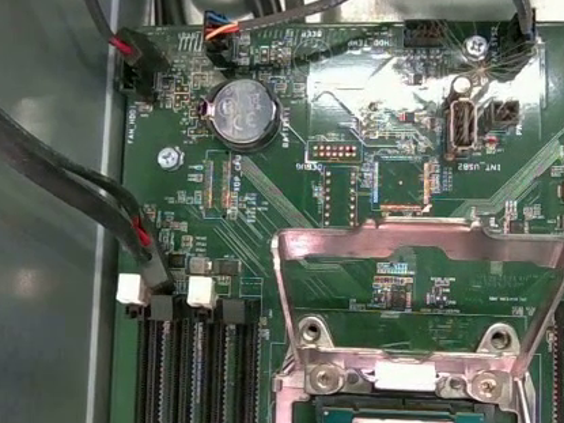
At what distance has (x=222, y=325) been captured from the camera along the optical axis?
6.45 inches

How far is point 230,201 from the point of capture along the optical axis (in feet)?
0.561

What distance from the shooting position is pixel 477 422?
147 millimetres

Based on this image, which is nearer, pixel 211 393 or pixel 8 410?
pixel 8 410

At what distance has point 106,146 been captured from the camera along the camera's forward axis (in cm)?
17.2

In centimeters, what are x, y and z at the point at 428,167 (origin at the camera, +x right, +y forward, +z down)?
(4.5, 16.1, -1.3)

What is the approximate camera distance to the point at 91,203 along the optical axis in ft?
0.393

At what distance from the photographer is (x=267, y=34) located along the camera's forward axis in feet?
0.572

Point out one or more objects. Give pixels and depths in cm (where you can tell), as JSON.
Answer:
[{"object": "coin battery", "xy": [246, 112], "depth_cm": 16.6}, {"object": "cpu cover", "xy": [421, 237]}]

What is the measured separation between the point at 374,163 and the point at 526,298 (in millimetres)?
60

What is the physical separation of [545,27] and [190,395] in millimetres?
156

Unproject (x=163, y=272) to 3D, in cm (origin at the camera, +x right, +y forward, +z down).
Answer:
(-3.2, 15.1, 1.7)

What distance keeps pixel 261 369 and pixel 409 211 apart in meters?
0.065

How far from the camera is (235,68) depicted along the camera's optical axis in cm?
17.4

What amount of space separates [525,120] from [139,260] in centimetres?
11.9

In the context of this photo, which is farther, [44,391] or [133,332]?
[133,332]

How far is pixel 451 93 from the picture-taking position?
0.157m
